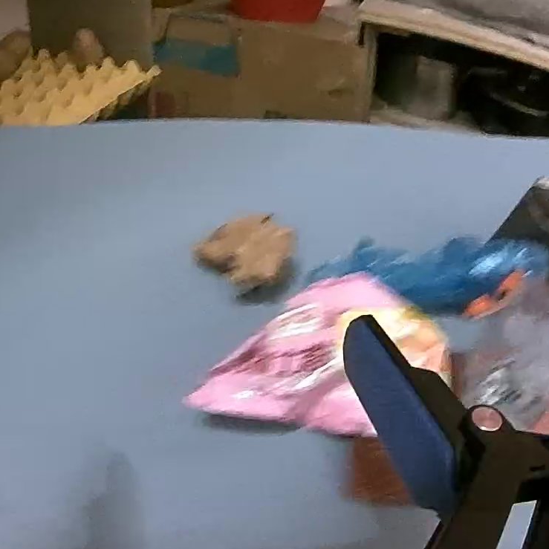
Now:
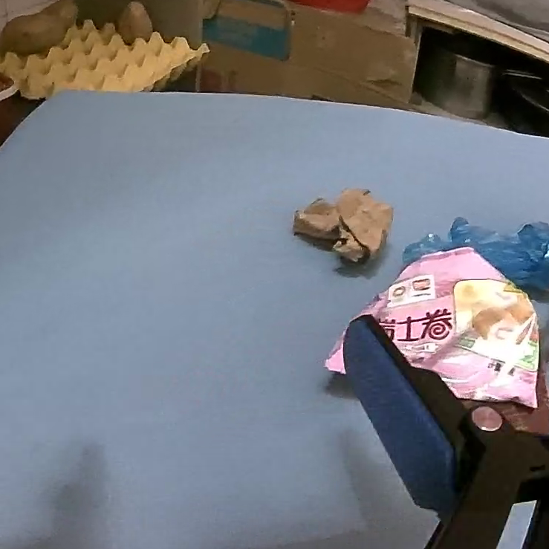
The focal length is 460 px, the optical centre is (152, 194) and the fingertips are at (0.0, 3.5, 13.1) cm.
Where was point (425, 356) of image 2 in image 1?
[299, 392]
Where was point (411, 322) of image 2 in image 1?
[287, 355]
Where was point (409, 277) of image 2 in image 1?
[295, 307]
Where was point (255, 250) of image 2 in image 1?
[155, 281]
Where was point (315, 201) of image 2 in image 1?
[218, 229]
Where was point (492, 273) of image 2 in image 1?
[388, 299]
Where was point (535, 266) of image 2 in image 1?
[460, 283]
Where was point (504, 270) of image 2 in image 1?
[415, 293]
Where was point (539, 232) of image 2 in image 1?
[466, 246]
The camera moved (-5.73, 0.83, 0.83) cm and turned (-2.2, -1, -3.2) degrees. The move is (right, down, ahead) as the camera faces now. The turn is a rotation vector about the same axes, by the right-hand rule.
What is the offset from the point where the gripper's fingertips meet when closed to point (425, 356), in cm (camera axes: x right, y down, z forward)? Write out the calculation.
In image 1: (299, 392)
Lens distortion: too large to triangulate
Estimated depth ≈ 16.0 cm
Right of the camera ≈ 11.5 cm
Down from the camera ≈ 6.8 cm
Offset = (right, down, depth) - fingertips = (11.5, 6.8, 16.0) - (0.0, 3.5, 13.1) = (11.5, 3.3, 2.9) cm
If I closed now, would that point be between the fingertips? no
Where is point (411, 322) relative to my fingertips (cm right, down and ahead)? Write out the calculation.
In image 1: (287, 355)
Lens distortion: too large to triangulate
Estimated depth ≈ 17.6 cm
Right of the camera ≈ 11.5 cm
Down from the camera ≈ 5.7 cm
Offset = (right, down, depth) - fingertips = (11.5, 5.7, 17.6) - (0.0, 3.5, 13.1) = (11.5, 2.2, 4.5) cm
If I closed now, would that point be between the fingertips? no
